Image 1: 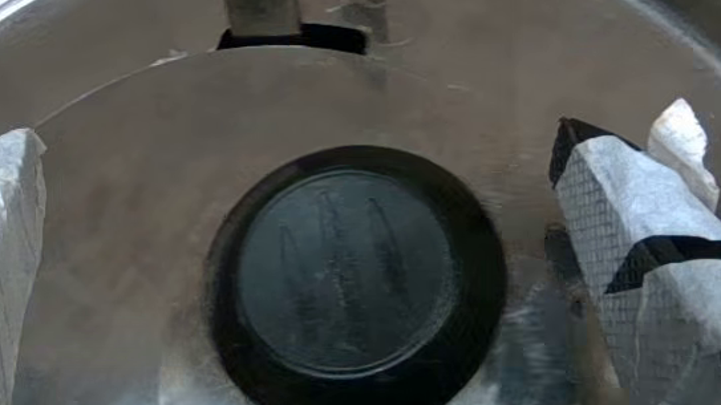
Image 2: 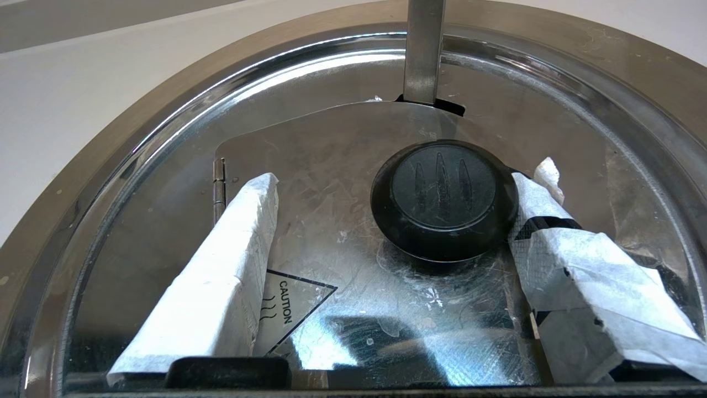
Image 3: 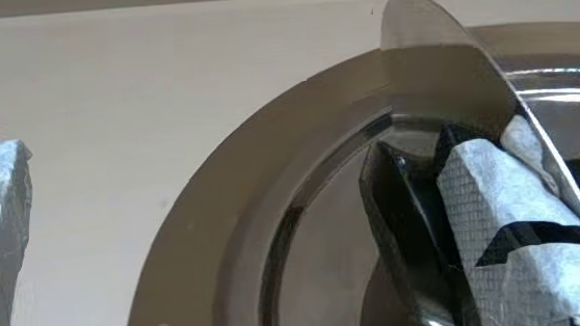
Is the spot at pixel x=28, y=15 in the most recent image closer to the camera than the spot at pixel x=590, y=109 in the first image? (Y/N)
N
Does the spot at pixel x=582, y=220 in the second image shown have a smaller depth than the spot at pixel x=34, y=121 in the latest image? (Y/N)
Y
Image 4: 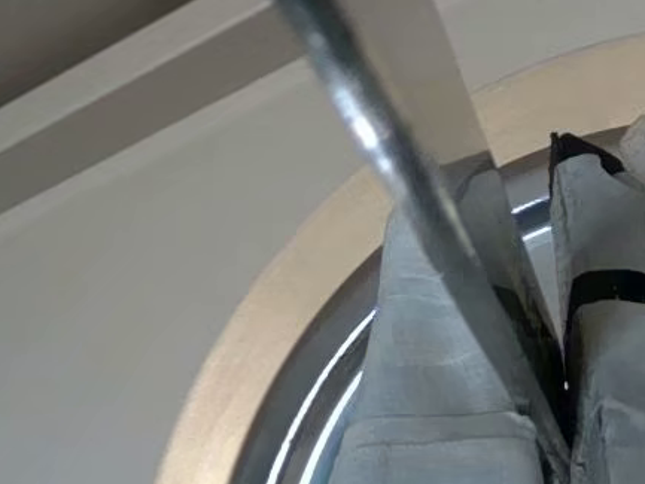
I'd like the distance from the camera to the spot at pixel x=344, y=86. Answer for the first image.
163 millimetres
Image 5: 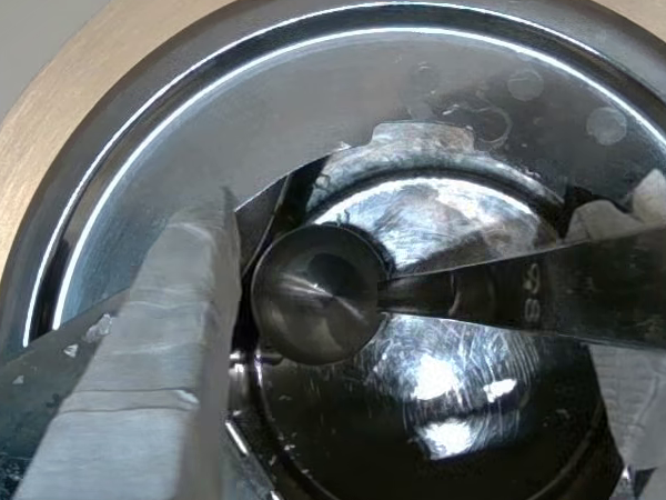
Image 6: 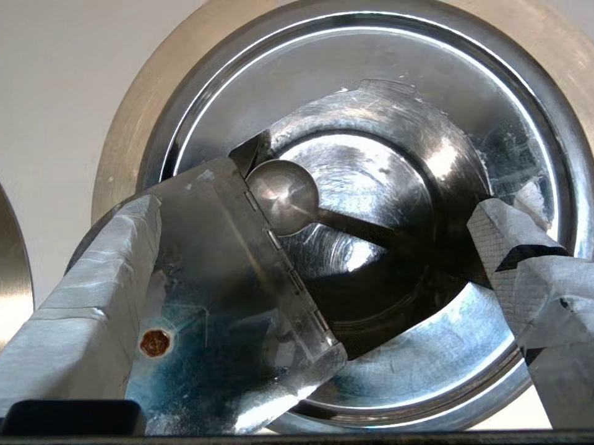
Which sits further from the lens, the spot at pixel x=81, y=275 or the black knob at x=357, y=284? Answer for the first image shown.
the spot at pixel x=81, y=275
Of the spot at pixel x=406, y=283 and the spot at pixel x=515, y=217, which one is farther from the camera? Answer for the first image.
the spot at pixel x=515, y=217
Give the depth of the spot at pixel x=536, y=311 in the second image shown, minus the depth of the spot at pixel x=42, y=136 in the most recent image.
-156 millimetres
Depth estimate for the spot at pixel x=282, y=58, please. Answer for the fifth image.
227 millimetres
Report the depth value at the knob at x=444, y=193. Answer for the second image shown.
103 millimetres
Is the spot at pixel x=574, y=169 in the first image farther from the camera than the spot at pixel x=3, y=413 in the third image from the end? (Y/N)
N
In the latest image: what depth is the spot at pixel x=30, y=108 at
251 millimetres
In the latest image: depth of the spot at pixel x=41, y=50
252 millimetres
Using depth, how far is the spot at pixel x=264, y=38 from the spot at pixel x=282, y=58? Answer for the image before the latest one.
9 millimetres
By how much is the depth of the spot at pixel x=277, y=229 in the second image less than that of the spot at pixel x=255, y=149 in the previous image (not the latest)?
98 millimetres
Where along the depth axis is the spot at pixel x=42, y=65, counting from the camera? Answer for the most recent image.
252 millimetres
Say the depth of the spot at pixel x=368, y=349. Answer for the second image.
102 millimetres
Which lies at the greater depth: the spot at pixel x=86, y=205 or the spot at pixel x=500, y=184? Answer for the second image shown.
the spot at pixel x=86, y=205
